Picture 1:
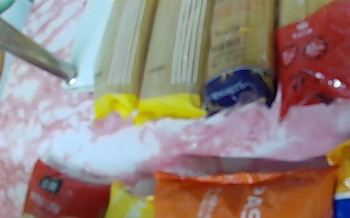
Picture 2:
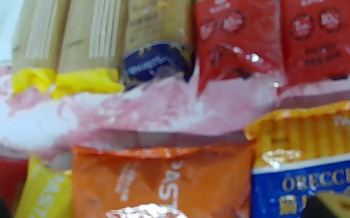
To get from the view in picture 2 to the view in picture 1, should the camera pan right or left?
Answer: Left.
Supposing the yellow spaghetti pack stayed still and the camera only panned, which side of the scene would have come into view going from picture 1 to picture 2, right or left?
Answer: Right.
